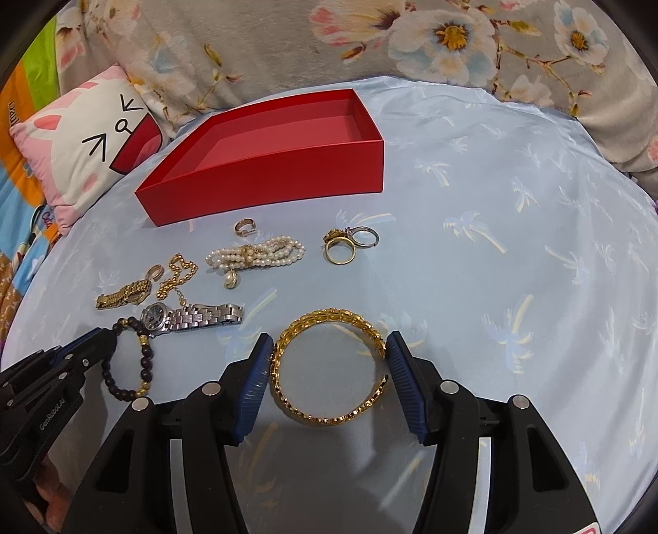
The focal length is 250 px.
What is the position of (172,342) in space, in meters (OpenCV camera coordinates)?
(-0.103, 0.043, 0.138)

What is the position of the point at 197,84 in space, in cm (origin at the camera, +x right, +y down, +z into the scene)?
(-30.5, -44.1, 39.8)

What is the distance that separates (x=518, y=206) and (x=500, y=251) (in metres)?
0.076

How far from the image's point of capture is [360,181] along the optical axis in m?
0.201

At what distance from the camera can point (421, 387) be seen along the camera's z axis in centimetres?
7.5

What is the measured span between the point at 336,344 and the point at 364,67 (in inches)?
20.32

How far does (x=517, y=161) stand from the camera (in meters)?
0.223

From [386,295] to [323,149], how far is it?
118 millimetres

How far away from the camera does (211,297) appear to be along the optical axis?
159 mm

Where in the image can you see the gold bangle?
[329, 370]

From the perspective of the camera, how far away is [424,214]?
0.616 feet

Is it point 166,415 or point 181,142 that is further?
point 181,142

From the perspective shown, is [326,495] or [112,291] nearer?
[326,495]

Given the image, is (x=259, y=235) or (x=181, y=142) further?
(x=181, y=142)

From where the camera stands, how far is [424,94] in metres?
0.332

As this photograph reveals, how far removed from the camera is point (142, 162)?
1.296 feet

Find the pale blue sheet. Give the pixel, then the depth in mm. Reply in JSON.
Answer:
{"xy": [514, 247], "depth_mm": 156}

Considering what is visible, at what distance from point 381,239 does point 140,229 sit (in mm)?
264

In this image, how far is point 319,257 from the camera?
0.170m
